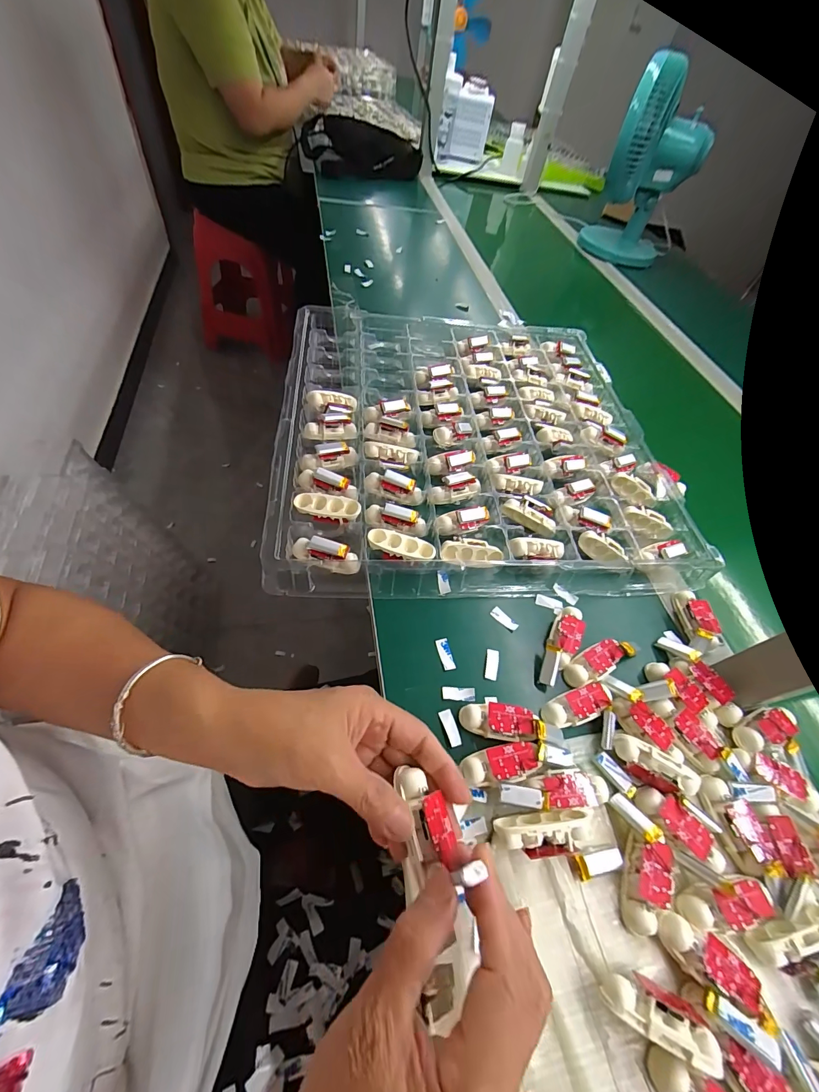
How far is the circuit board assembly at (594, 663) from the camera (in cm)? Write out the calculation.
Endpoints: (564, 680), (629, 643)
Real span ~ 6.6 cm
Span in the image = sqrt((629 - 564)**2 + (680 - 643)**2) = 75 px
Focal length ~ 400 px
Distance from the camera = focal length * real span / span in the image = 400 * 6.6 / 75 = 35.2 cm
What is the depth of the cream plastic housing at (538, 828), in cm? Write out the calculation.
Endpoints: (492, 827), (593, 816)
Real span ~ 6.9 cm
Span in the image = sqrt((593 - 492)**2 + (827 - 816)**2) = 102 px
Distance from the camera = focal length * real span / span in the image = 400 * 6.9 / 102 = 27.1 cm
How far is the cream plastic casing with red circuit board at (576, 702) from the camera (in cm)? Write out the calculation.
Endpoints: (544, 721), (611, 693)
Real span ~ 6.0 cm
Span in the image = sqrt((611 - 544)**2 + (721 - 693)**2) = 73 px
Distance from the camera = focal length * real span / span in the image = 400 * 6.0 / 73 = 32.9 cm
